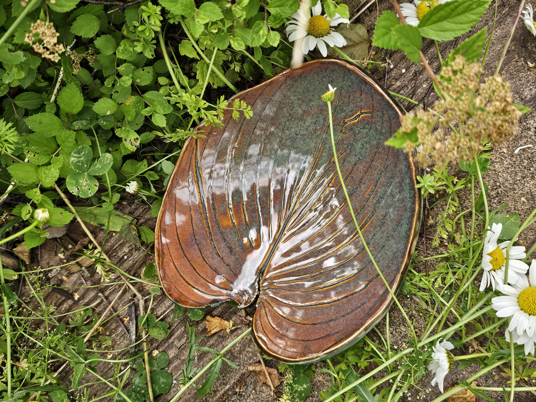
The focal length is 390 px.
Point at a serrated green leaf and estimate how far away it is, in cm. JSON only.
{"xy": [386, 31], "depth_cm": 25.4}
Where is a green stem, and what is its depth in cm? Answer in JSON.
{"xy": [358, 229], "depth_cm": 29.7}
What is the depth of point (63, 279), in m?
0.407
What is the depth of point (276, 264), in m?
0.337
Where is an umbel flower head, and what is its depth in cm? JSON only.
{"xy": [462, 116], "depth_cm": 23.0}
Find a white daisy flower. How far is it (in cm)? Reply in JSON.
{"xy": [499, 260], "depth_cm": 30.9}
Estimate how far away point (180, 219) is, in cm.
34.2
